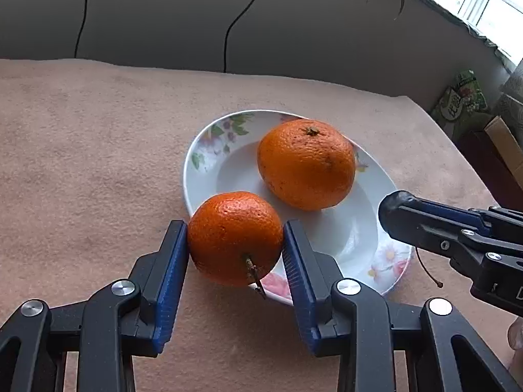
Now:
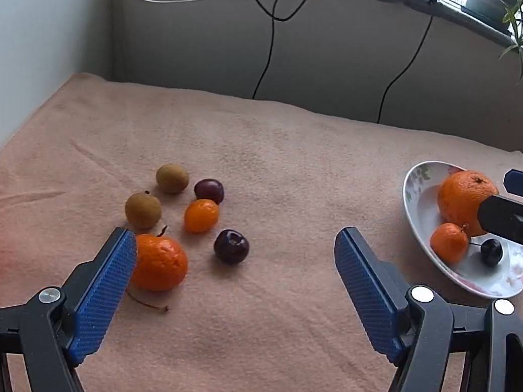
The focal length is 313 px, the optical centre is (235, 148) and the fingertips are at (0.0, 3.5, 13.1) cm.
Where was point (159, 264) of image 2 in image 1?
out of view
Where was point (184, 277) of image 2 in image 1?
out of view
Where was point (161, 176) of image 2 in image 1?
out of view
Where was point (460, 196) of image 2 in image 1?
[281, 155]
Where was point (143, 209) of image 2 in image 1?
out of view
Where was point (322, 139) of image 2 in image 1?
[113, 95]
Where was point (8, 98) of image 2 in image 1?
out of view
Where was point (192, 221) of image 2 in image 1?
out of view
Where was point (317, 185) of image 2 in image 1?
[86, 154]
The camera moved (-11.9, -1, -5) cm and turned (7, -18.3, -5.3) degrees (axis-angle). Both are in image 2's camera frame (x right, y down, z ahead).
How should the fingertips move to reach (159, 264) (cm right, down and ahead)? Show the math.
Match in image 1: out of view, so can't triangulate
Depth ≈ 17.0 cm
Right of the camera ≈ -4.5 cm
Down from the camera ≈ 6.8 cm
Offset = (right, down, depth) - fingertips = (-4.5, 6.8, 17.0) - (0.0, 3.5, 13.1) = (-4.5, 3.3, 3.9) cm
Between the fingers? no
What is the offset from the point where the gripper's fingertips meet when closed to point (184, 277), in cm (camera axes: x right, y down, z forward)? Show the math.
Match in image 1: out of view, so can't triangulate
Depth ≈ 18.6 cm
Right of the camera ≈ -3.3 cm
Down from the camera ≈ 8.3 cm
Offset = (right, down, depth) - fingertips = (-3.3, 8.3, 18.6) - (0.0, 3.5, 13.1) = (-3.3, 4.8, 5.5) cm
Between the fingers? no
